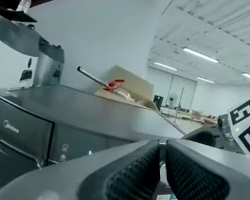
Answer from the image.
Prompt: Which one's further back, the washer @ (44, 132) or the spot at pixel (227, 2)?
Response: The spot at pixel (227, 2)

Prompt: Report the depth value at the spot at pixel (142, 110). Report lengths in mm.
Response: 769mm

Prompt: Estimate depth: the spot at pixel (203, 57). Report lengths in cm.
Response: 338.9cm

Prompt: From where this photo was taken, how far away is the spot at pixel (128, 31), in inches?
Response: 65.7in

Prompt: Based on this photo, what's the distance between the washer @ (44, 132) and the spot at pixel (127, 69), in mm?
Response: 1503mm

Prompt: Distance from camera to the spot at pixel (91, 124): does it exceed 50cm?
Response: No

